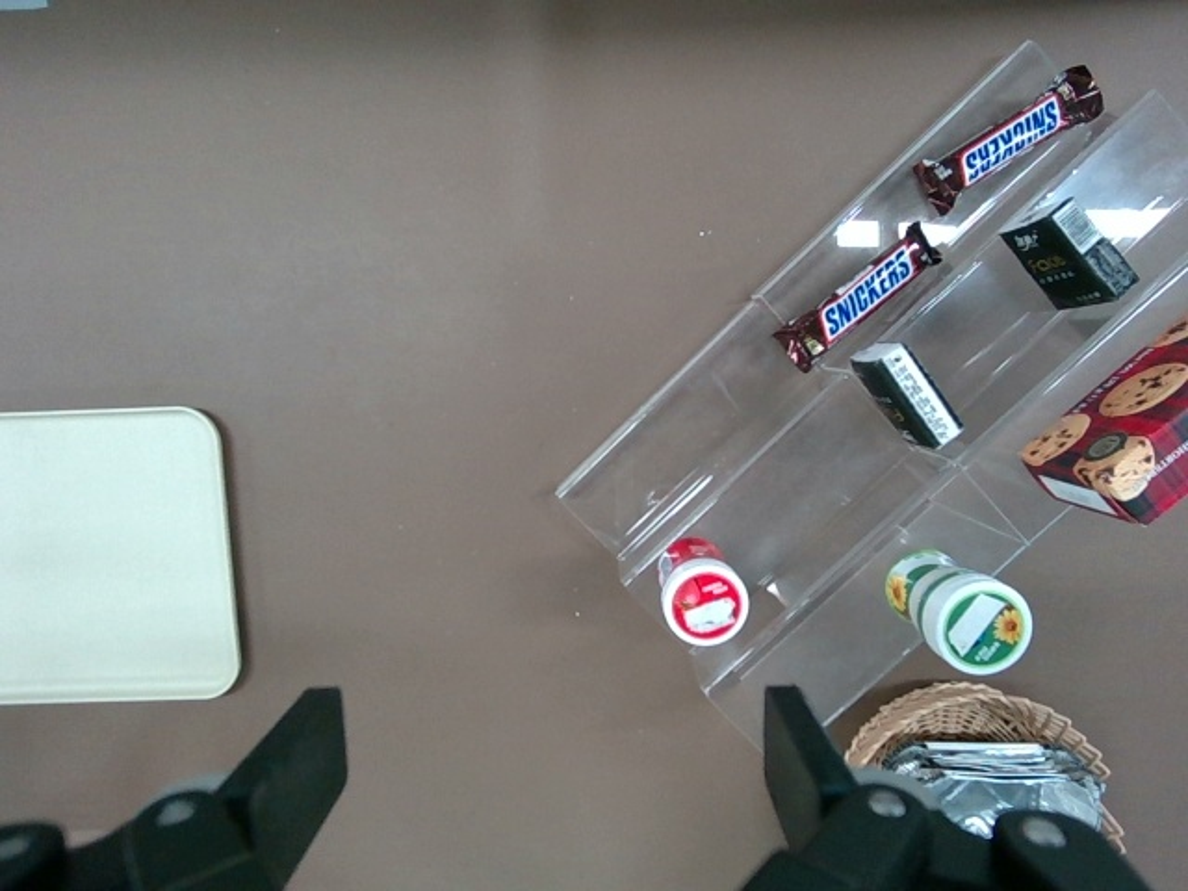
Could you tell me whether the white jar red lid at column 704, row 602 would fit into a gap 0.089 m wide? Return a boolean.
True
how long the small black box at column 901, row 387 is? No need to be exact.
Around 0.08 m long.
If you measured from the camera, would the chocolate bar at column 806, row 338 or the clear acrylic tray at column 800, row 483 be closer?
The chocolate bar, it seems.
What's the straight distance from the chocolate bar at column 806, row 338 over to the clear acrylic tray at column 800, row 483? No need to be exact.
Best guess: 0.14 m.
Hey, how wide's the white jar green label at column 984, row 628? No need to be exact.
I'd estimate 0.04 m.
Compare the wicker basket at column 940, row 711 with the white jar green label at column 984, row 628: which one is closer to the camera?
I'd say the white jar green label.
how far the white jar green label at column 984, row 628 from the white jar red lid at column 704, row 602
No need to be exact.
I'd say 0.14 m.
